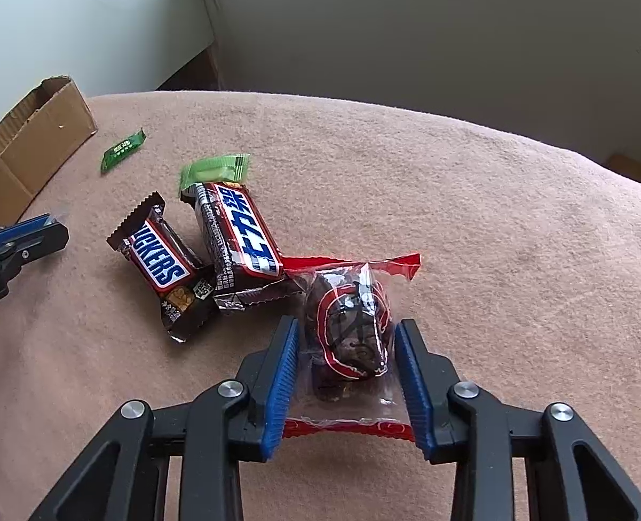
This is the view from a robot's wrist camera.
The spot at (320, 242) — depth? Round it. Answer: Looks like 16 centimeters.
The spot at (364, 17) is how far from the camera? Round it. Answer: 49 centimeters.
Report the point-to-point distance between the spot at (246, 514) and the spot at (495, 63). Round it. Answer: About 68 centimeters apart.
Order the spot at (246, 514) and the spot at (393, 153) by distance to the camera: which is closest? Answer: The spot at (246, 514) sits closer.
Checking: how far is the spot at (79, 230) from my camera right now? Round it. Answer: The camera is 19 centimeters from the spot at (79, 230).
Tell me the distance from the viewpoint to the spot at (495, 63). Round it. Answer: The depth is 46 centimeters.
